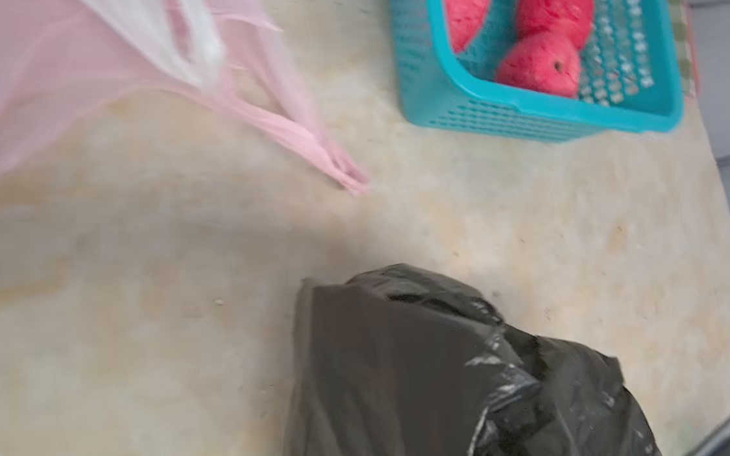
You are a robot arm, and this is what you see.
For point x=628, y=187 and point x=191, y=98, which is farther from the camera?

point x=628, y=187

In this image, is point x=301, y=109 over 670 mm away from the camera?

no

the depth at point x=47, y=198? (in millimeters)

259

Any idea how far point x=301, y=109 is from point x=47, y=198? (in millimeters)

170

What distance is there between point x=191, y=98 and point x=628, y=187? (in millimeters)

461

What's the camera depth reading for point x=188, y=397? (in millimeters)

262

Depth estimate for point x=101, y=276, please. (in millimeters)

260

